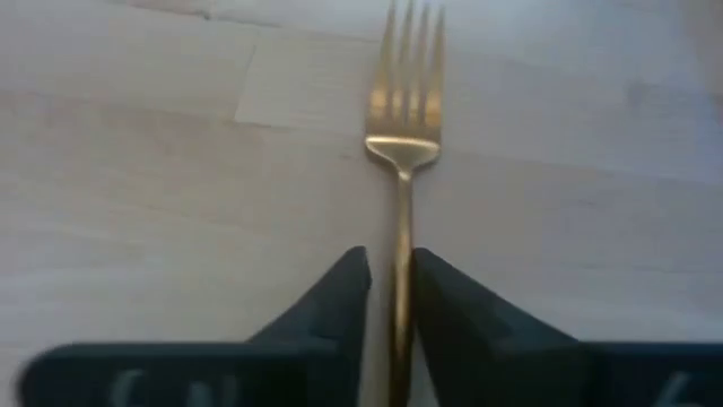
Find the depth of the spot at (251, 248).
10.5 centimetres.
Depth-wise, which is further back, the gold fork near (403, 135) or the spot at (566, 78)?
The spot at (566, 78).
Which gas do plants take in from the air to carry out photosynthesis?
Carbon dioxide
Depth estimate for the spot at (491, 214), please.
11.8 centimetres.
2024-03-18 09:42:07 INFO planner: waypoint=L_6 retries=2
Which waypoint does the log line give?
L_6
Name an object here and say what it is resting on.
A fork, on a wooden surface
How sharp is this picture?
It is rather soft and blurry, especially near the bottom edge.
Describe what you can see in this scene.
A gold-coloured fork lies on a pale wooden surface with its tines pointing towards the top of the photo. Two dark gripper fingers reach in from the bottom, one on each side of the fork's handle. Nothing else is lying on the surface in view.
